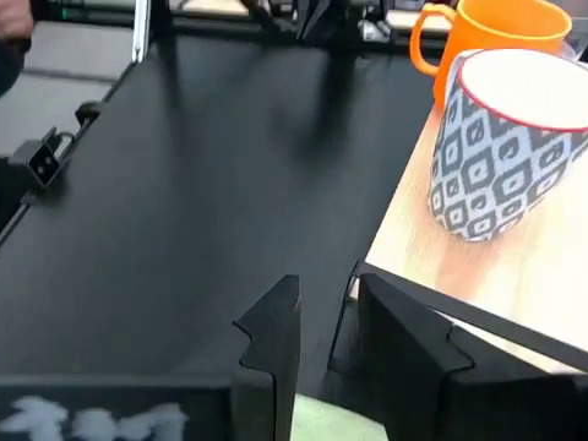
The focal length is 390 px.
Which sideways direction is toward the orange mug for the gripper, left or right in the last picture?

Right

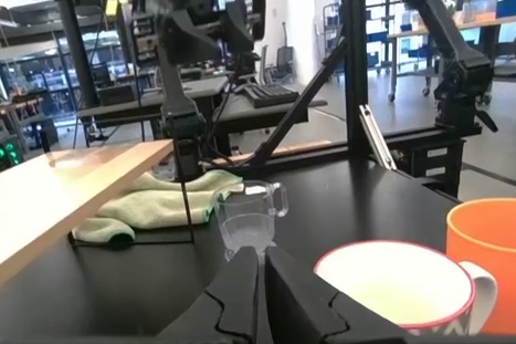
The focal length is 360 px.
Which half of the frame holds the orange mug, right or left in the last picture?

Right

